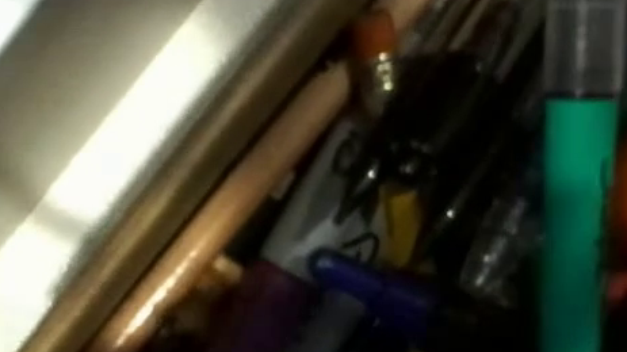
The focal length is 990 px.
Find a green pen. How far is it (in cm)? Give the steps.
Position in the image: (566, 306)
Edges: (546, 129), (616, 132)
Apparent span = sqrt((616 - 546)^2 + (132 - 129)^2) = 70 px
Real span: about 1.0 cm
Depth = focal length * real span / apparent span = 990 * 1.0 / 70 = 14.1 cm
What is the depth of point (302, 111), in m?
0.168
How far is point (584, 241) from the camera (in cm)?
15.0
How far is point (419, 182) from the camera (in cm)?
16.4
